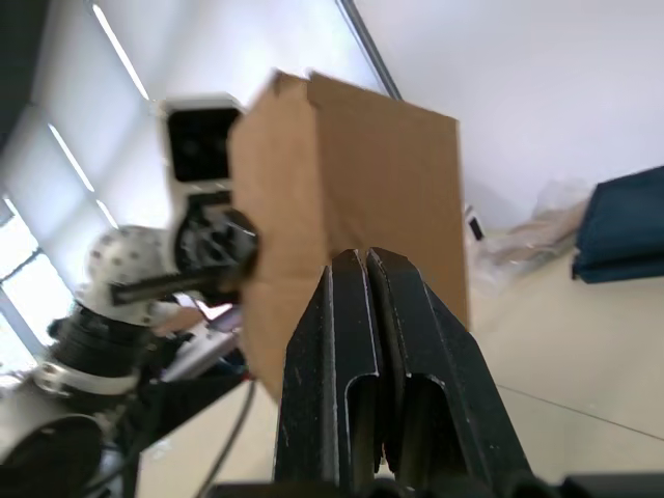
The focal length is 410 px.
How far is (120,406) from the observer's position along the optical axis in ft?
0.976

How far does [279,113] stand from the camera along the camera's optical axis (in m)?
0.123

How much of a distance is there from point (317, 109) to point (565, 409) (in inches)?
13.26

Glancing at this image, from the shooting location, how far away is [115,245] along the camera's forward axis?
0.268 metres

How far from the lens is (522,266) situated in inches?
23.07

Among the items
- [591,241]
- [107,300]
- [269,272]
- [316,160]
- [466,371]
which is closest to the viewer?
[466,371]

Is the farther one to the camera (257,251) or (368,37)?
(368,37)

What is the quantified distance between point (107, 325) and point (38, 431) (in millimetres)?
73

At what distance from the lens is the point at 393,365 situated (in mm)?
63

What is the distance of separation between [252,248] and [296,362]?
0.325 ft

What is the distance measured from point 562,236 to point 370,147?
571 mm

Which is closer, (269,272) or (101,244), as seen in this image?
(269,272)

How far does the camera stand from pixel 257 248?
0.159 m

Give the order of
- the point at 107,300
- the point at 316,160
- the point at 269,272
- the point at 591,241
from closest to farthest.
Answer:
the point at 316,160
the point at 269,272
the point at 107,300
the point at 591,241

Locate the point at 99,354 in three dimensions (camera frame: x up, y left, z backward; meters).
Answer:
(-0.075, 0.161, -0.276)

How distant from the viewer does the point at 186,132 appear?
215 millimetres

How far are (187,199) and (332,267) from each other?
6.42 inches

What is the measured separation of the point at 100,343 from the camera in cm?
27.5

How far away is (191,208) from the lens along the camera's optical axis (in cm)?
21.7

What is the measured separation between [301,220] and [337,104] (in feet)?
0.113

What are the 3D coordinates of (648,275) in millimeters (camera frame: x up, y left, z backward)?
(-33, -342, -438)

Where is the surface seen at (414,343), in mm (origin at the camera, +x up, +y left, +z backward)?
(-15, -12, -62)

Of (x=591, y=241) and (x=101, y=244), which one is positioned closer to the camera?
(x=101, y=244)
